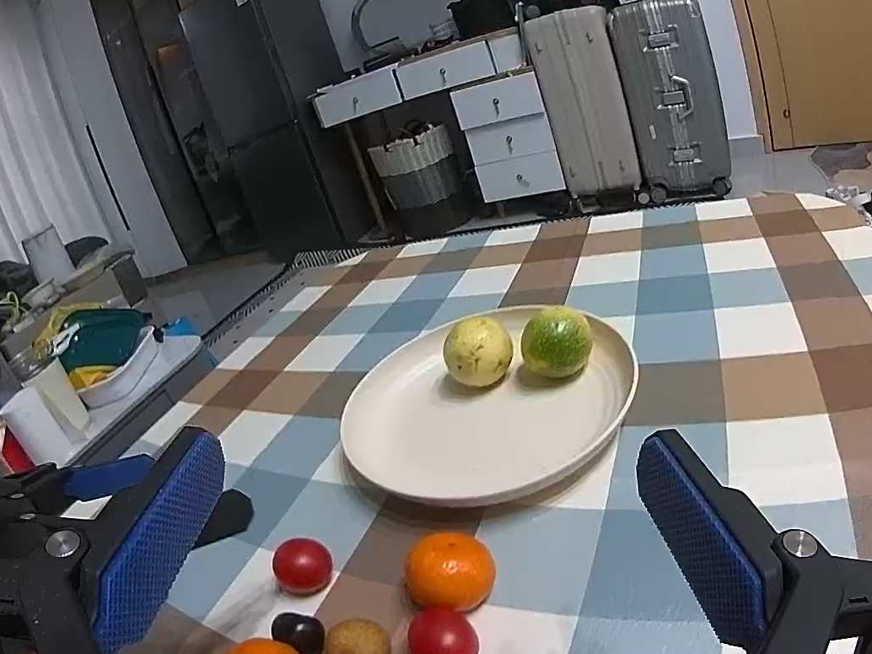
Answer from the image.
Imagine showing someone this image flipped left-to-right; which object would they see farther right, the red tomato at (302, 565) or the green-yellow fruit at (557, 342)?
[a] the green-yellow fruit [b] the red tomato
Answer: [b]
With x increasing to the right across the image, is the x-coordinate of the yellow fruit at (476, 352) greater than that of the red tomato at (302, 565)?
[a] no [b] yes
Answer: [b]
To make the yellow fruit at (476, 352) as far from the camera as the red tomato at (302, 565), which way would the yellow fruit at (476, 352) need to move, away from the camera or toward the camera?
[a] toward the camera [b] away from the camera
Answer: [a]
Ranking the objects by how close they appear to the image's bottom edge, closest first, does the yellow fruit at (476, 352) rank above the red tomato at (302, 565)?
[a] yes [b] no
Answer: [b]
